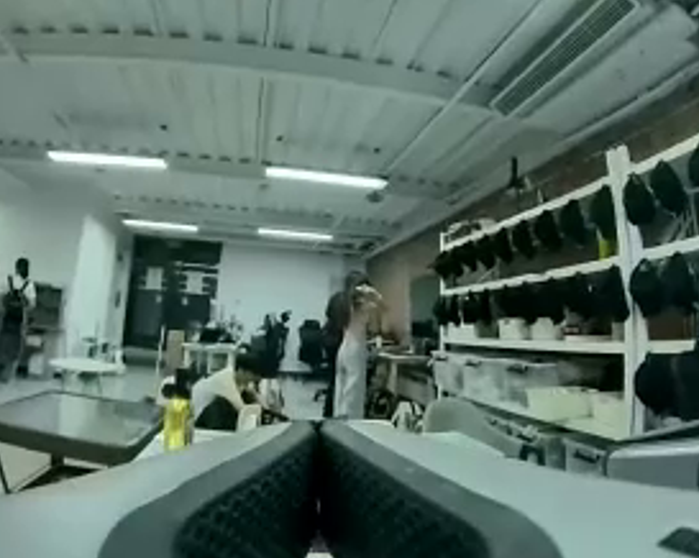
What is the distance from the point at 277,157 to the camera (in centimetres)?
428.5

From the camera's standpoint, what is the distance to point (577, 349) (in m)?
2.126

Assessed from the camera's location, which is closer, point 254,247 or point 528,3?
point 528,3

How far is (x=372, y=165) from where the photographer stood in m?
4.423

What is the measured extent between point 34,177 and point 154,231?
1.808m

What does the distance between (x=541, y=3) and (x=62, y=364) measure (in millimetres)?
3776

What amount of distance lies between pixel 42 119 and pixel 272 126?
2.514m

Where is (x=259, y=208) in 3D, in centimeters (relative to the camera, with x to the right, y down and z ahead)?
(-122.3, -95.9, 512.4)

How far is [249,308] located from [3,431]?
4363 mm

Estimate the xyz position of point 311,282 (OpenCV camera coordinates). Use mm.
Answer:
(-559, 61, 5646)

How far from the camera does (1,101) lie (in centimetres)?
267.3

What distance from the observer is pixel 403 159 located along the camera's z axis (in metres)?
4.286

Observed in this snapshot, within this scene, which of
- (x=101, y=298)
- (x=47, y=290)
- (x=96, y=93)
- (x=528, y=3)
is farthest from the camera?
(x=101, y=298)

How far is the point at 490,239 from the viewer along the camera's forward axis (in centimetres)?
295.5

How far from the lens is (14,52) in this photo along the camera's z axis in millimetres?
1848

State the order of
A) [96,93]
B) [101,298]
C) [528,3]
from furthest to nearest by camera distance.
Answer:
[101,298] → [96,93] → [528,3]

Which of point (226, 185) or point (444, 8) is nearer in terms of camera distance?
point (444, 8)

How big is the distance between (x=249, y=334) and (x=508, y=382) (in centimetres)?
361.7

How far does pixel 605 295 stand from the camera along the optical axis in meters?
1.846

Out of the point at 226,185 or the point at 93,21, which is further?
the point at 226,185

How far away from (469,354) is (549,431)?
1.148 m

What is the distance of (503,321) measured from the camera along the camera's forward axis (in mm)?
2837

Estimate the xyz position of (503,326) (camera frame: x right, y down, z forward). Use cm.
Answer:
(114.5, 36.3, 283.2)
